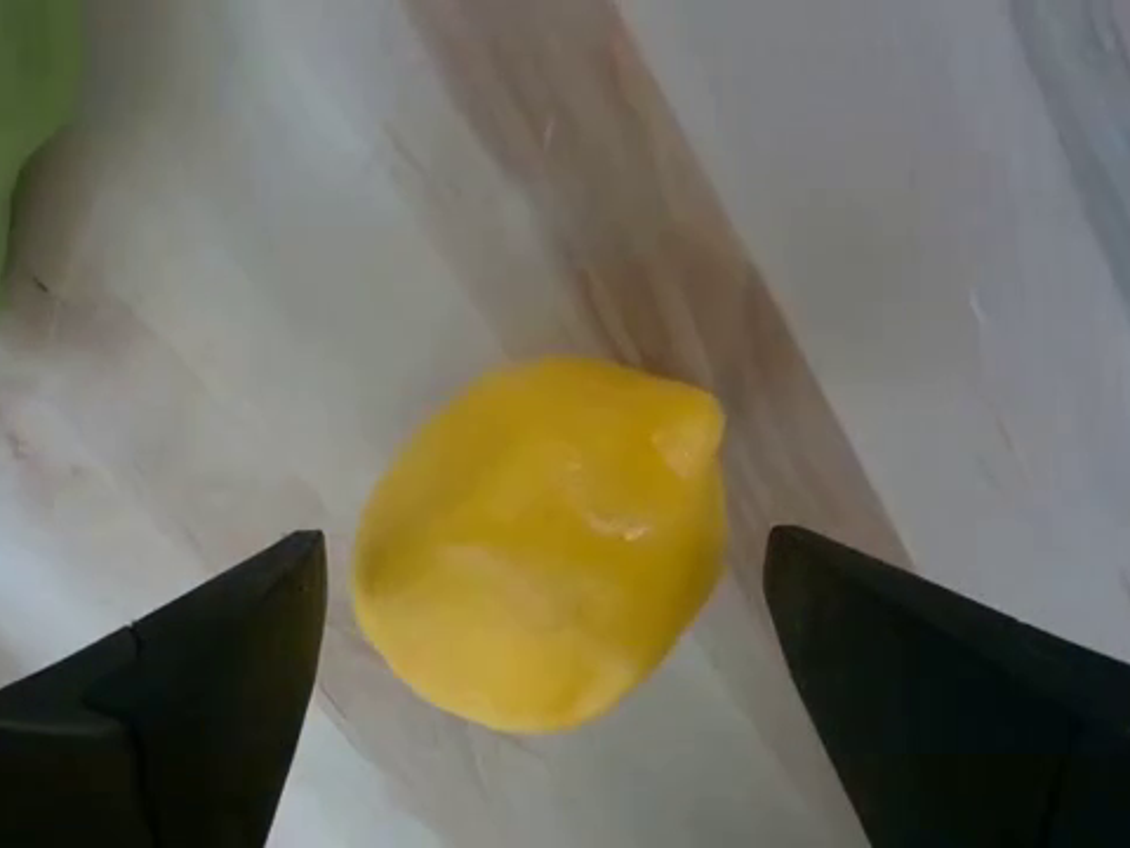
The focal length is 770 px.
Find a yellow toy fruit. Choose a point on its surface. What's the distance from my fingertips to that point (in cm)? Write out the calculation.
Where the fingertips would meet: at (546, 564), depth ~ 11.0 cm
Yellow toy fruit: at (537, 509), depth ~ 10.4 cm
Forward = object depth - fingertip depth = 10.4 - 11.0 = -0.6 cm
Right of the fingertips ~ -0.2 cm
Down from the fingertips ~ -0.8 cm
Total distance = sqrt(forward**2 + right**2 + down**2) = sqrt((-0.6)**2 + (-0.2)**2 + (-0.8)**2) = 1.0 cm
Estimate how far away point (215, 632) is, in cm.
7.3
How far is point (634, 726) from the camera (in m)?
0.172
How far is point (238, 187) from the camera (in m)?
0.135
